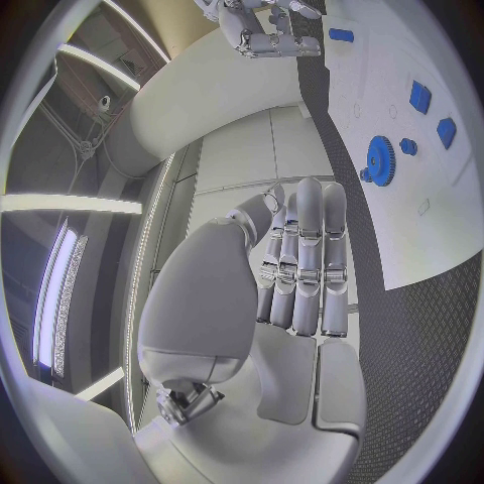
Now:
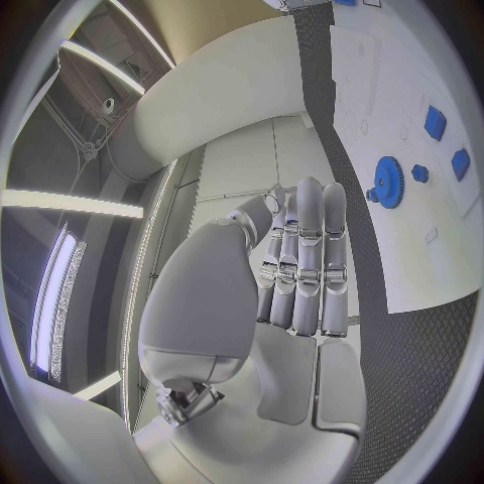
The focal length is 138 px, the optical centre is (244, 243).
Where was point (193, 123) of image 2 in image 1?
[189, 117]
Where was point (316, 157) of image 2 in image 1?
[313, 147]
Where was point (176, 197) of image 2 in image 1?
[175, 191]
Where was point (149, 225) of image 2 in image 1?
[148, 221]
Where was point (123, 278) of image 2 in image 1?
[124, 275]
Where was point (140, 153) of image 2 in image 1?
[137, 149]
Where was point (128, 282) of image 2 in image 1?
[129, 278]
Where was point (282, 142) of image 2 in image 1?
[280, 133]
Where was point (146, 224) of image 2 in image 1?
[145, 220]
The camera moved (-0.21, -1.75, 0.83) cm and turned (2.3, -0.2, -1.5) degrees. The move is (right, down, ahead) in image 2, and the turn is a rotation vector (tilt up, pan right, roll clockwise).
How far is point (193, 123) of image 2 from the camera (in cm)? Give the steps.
Same point in image 1: (189, 117)
Lens distortion: too large to triangulate
Estimated depth ~ 115.3 cm
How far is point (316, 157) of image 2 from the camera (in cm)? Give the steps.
Same point in image 1: (313, 147)
Lens distortion: too large to triangulate
Estimated depth ~ 106.1 cm
